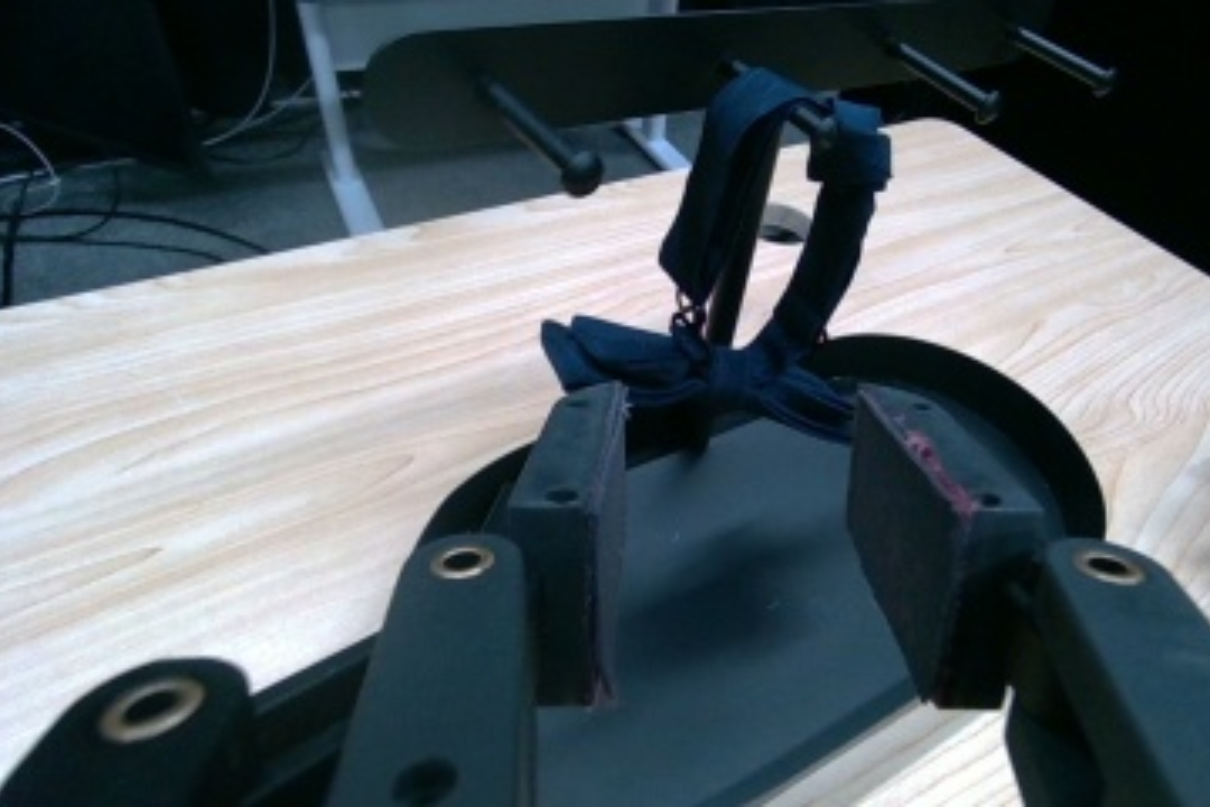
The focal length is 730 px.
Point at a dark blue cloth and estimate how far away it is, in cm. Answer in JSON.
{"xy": [670, 368], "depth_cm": 22.3}
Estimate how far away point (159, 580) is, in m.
0.27
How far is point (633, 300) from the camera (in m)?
0.41
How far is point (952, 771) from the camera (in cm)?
25.3
